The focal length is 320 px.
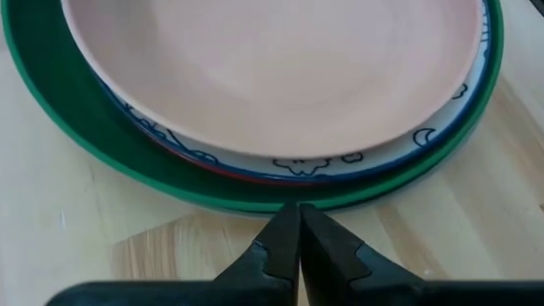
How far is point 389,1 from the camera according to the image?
182mm

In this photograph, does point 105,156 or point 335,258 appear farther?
point 105,156

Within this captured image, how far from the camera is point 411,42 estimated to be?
0.549ft

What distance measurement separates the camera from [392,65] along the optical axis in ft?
0.54

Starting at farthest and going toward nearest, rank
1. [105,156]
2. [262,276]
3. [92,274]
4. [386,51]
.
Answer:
1. [386,51]
2. [92,274]
3. [105,156]
4. [262,276]

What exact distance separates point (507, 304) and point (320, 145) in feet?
0.34

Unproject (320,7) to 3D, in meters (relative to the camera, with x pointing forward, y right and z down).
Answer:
(0.186, 0.028, -0.085)

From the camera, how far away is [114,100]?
137 millimetres

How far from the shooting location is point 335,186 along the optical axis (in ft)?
0.44

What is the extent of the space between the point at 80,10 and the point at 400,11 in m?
0.16

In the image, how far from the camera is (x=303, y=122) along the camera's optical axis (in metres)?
0.15

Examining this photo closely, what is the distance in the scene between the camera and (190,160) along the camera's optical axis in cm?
13.0

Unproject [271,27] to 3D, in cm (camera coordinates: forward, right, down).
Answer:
(17.8, -0.1, -7.0)

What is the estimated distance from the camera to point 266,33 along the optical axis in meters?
0.18

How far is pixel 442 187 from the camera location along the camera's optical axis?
175 mm

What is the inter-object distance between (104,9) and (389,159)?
0.15 meters

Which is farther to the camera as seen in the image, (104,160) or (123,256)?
(123,256)

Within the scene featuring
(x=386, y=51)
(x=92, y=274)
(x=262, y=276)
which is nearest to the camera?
(x=262, y=276)

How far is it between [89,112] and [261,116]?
75 millimetres

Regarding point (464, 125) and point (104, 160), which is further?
point (464, 125)

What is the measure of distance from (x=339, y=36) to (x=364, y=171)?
8.7 centimetres

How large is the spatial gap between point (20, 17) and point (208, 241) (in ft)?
0.44

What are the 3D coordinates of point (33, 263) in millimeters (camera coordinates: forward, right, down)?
(141, -109, 51)
